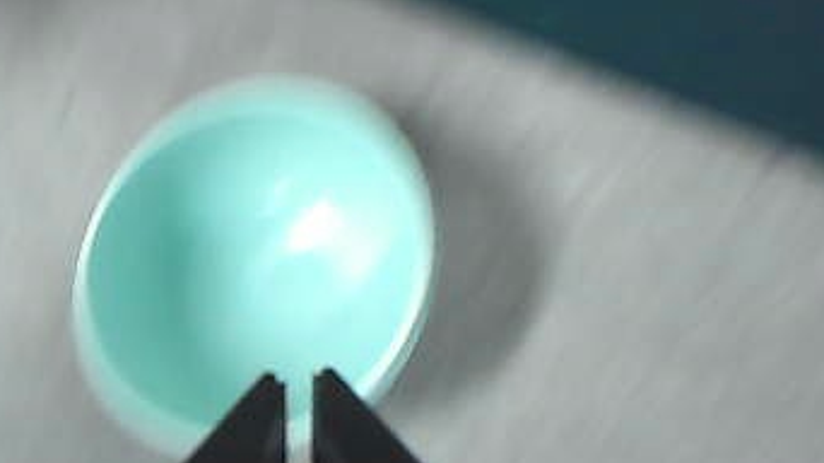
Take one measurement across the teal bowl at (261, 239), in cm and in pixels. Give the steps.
Real size ≈ 12.1 cm
Opposite edges: (76, 280), (433, 244)
Size in the image = sqrt((433 - 76)^2 + (280 - 244)^2) = 359 px
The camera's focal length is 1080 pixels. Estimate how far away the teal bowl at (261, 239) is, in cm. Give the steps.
Depth = focal length * real size / size in the image = 1080 * 12.1 / 359 = 36.4 cm
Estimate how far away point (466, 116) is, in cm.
39.1
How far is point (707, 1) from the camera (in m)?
0.37
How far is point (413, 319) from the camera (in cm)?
31.6
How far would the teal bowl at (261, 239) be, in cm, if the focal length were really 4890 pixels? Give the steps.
Depth = focal length * real size / size in the image = 4890 * 12.1 / 359 = 164.8 cm
